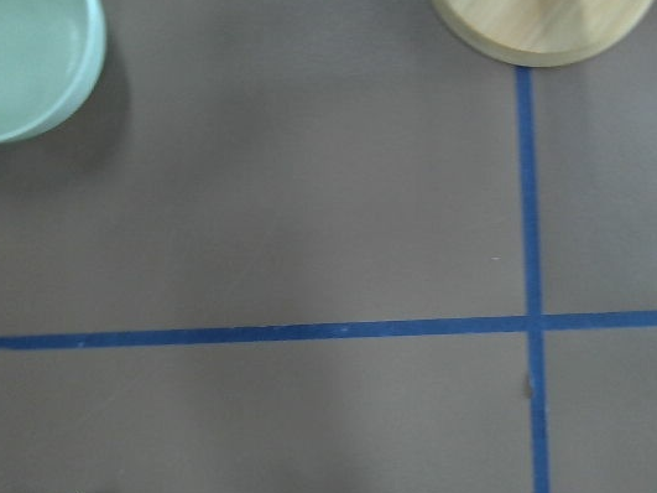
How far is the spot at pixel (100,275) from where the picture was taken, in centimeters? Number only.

37.1

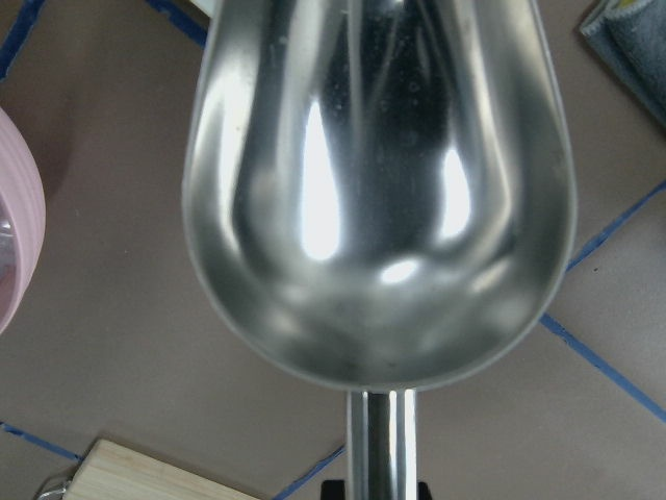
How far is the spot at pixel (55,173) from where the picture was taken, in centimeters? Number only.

32.9

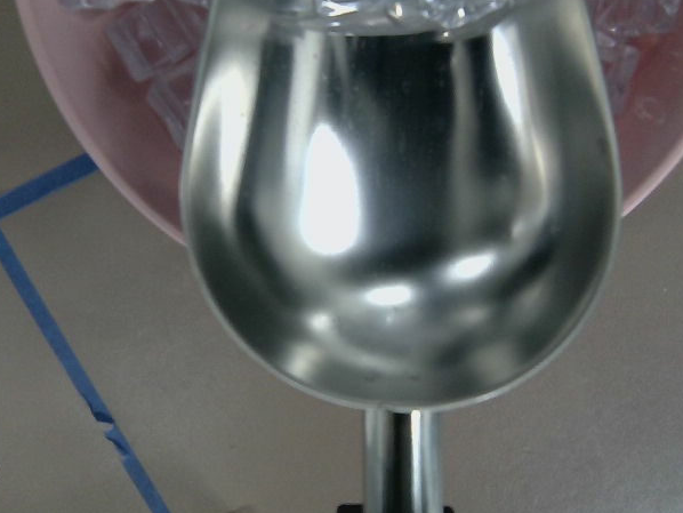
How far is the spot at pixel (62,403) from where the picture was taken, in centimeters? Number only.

29.6

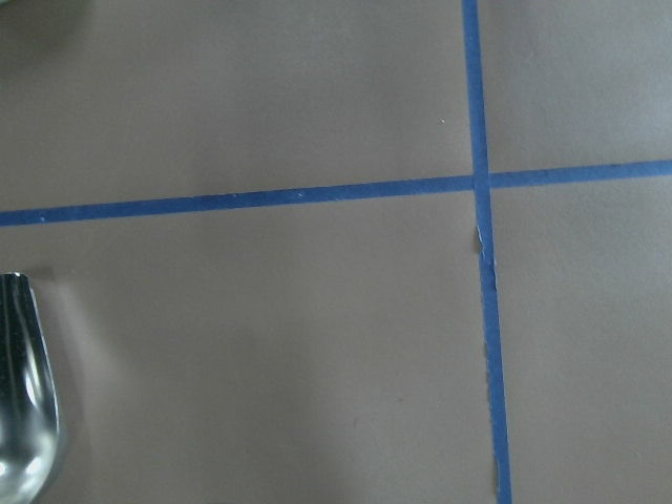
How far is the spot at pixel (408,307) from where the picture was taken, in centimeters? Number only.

31.8

